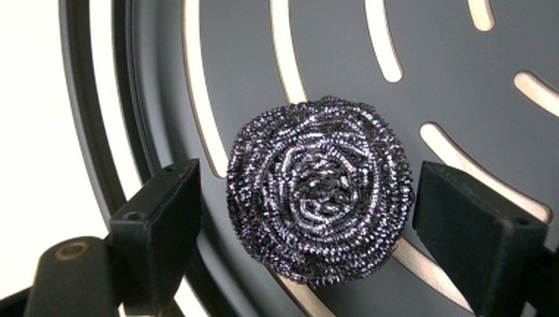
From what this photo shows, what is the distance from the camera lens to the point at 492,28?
12.8cm

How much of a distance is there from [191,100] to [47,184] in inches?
3.15

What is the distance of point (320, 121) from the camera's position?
0.311ft

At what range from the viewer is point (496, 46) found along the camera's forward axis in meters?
0.127

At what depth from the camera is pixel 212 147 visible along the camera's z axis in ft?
0.455

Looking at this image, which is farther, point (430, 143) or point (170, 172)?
point (430, 143)

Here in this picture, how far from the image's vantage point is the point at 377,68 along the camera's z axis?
133 millimetres

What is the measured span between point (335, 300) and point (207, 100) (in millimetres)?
99

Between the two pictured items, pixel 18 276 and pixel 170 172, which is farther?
pixel 18 276

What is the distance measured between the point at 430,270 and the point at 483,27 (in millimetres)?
100

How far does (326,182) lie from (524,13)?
4.41 inches

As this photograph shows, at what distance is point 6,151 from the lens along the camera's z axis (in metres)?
0.153

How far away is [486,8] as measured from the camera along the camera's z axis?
0.129m

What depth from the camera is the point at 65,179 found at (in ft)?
0.484

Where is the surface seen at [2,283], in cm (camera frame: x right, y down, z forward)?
(-12.9, 5.9, 14.7)

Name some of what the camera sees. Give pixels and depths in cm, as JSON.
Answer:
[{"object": "steel wool scourer", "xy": [319, 191], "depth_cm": 9.2}]

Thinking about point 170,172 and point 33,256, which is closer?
point 170,172

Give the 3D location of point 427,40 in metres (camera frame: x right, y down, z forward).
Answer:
(0.061, -0.049, 0.131)
